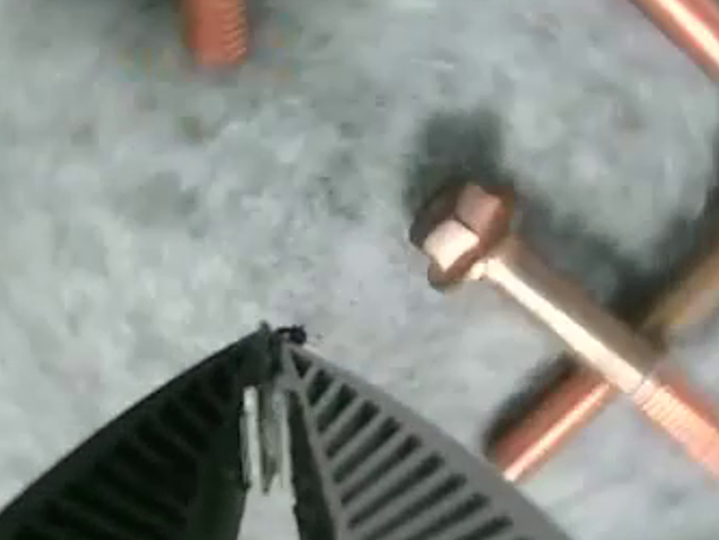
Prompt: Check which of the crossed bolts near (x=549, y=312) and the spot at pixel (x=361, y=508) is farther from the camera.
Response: I think the crossed bolts near (x=549, y=312).

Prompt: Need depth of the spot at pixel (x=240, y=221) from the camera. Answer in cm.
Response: About 15.6cm.

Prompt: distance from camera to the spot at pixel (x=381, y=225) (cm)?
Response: Looks like 16.3cm.

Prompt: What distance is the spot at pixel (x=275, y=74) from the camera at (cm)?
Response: Looks like 14.9cm.

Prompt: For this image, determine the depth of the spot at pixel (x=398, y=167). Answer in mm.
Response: The spot at pixel (x=398, y=167) sits about 160mm away.

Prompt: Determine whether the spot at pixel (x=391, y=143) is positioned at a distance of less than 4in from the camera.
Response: no

